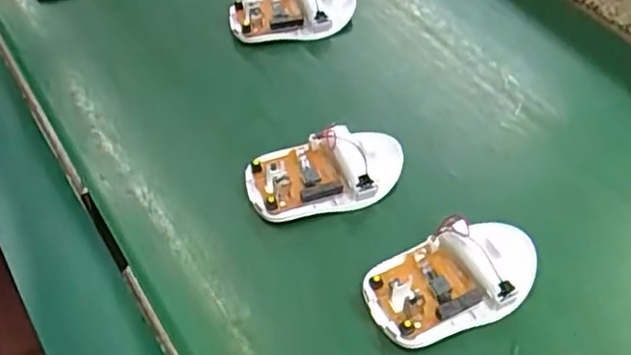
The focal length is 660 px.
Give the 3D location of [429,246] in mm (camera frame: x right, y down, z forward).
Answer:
(64, 39, 373)

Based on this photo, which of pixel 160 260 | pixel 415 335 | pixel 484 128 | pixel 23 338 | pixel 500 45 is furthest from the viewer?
pixel 23 338

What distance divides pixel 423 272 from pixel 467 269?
24 millimetres

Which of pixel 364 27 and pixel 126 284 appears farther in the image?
pixel 364 27

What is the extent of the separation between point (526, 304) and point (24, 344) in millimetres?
1125

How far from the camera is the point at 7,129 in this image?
459 millimetres

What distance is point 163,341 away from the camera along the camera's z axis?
35.5cm

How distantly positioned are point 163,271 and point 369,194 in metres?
0.129

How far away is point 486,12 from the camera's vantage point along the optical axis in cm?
53.5

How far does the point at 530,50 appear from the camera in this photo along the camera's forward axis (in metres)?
0.495

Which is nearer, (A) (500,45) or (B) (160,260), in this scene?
(B) (160,260)

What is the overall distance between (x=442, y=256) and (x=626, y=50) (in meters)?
0.224

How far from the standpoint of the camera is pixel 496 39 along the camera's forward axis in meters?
0.514

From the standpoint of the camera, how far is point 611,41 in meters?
0.470

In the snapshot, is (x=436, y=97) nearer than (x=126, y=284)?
No

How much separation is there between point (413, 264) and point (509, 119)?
14.7cm

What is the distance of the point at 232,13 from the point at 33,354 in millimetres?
975

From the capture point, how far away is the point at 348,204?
0.404 meters

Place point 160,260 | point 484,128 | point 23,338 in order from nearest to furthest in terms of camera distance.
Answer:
point 160,260 → point 484,128 → point 23,338

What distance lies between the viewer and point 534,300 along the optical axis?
36.3cm

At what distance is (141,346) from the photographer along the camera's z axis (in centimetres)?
34.8

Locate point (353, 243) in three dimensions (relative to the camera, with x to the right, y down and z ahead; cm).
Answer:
(2.2, 3.9, 38.8)

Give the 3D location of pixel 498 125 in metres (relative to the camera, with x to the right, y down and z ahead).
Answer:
(0.124, -0.035, 0.450)
